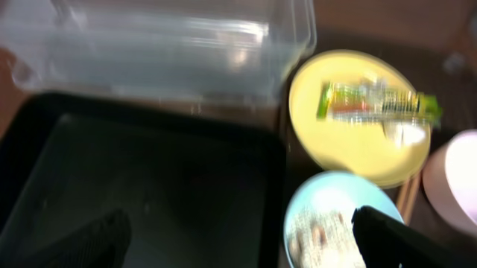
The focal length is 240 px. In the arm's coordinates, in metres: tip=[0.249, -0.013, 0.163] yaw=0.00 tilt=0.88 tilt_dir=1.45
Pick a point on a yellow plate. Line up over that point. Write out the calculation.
Yellow plate: pixel (346, 147)
Spot straight below the gripper: (216, 232)
Offset right in the picture ≈ 0.157 m
Offset up in the picture ≈ 0.099 m
Picture right, in the arm's axes = (cos(yaw), sin(yaw)) = (cos(0.00), sin(0.00)) = (1.000, 0.000)
Picture up, in the arm's axes = (-sin(yaw), cos(yaw)) = (0.000, 1.000)
Move = offset right × picture right + offset up × picture up = 0.157 × (1.000, 0.000) + 0.099 × (0.000, 1.000) = (0.157, 0.099) m
Target = tip + move = (0.249, -0.013) + (0.157, 0.099) = (0.406, 0.086) m
Length of the move = √(0.157² + 0.099²) = 0.186 m
Already lined up (within 0.02 m)? 0.186 ≥ 0.02, so no
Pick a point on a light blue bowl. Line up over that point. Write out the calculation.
Light blue bowl: pixel (333, 190)
Spot straight below the gripper: (216, 232)
Offset right in the picture ≈ 0.129 m
Offset up in the picture ≈ 0.044 m
Picture right, in the arm's axes = (cos(yaw), sin(yaw)) = (cos(0.00), sin(0.00)) = (1.000, 0.000)
Picture up, in the arm's axes = (-sin(yaw), cos(yaw)) = (0.000, 1.000)
Move = offset right × picture right + offset up × picture up = 0.129 × (1.000, 0.000) + 0.044 × (0.000, 1.000) = (0.129, 0.044) m
Target = tip + move = (0.249, -0.013) + (0.129, 0.044) = (0.378, 0.031) m
Length of the move = √(0.129² + 0.044²) = 0.136 m
Already lined up (within 0.02 m)? 0.136 ≥ 0.02, so no
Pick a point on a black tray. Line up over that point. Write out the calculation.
Black tray: pixel (100, 156)
Spot straight below the gripper: (216, 232)
Offset right in the picture ≈ -0.131 m
Offset up in the picture ≈ 0.075 m
Picture right, in the arm's axes = (cos(yaw), sin(yaw)) = (cos(0.00), sin(0.00)) = (1.000, 0.000)
Picture up, in the arm's axes = (-sin(yaw), cos(yaw)) = (0.000, 1.000)
Move = offset right × picture right + offset up × picture up = -0.131 × (1.000, 0.000) + 0.075 × (0.000, 1.000) = (-0.131, 0.075) m
Target = tip + move = (0.249, -0.013) + (-0.131, 0.075) = (0.118, 0.062) m
Length of the move = √((-0.131)² + 0.075²) = 0.151 m
Already lined up (within 0.02 m)? 0.151 ≥ 0.02, so no
